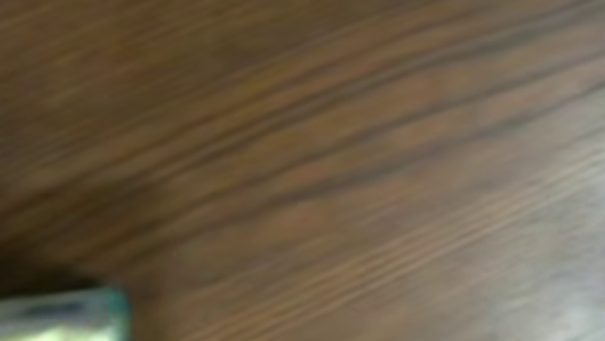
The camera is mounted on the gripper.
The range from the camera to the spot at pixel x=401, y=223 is 0.17 meters.
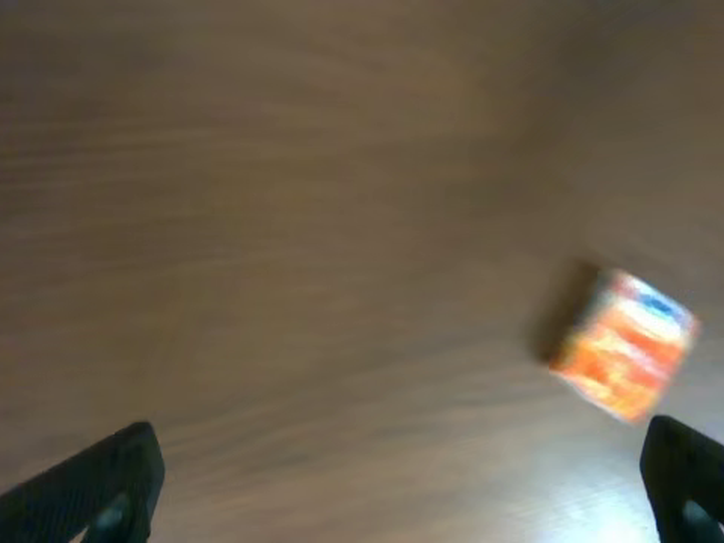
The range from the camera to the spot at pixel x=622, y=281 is 0.27 meters.
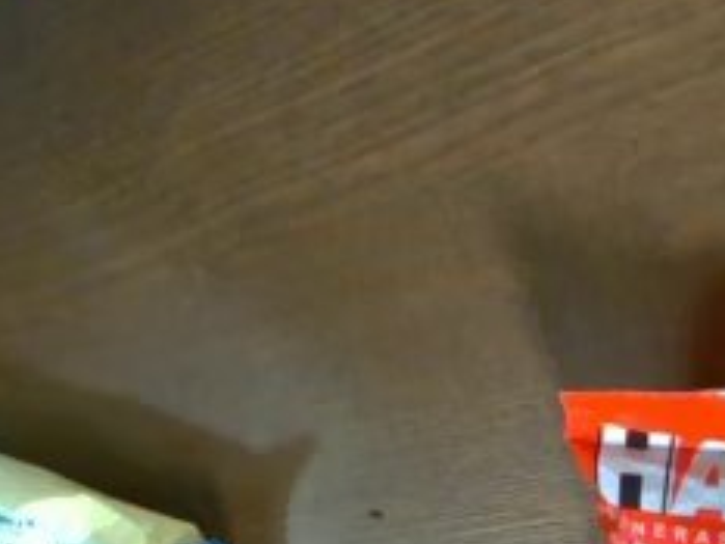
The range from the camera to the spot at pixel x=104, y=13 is 0.32 meters.
